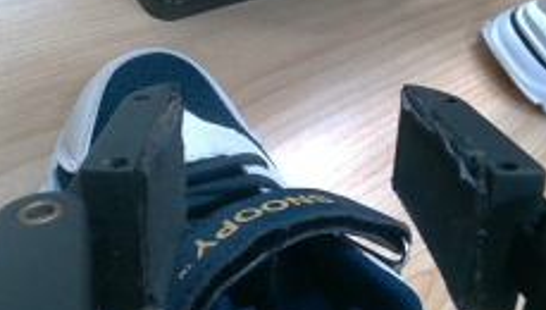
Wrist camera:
Relative to the camera, pixel (180, 13) is deeper than the navy strap located at (277, 230) by one hundred fifty-five millimetres.
The camera sees pixel (172, 170) at a depth of ninety-eight millimetres.
The distance from the camera to pixel (318, 67) exceeds that to pixel (220, 177) by one hundred thirty-one millimetres.
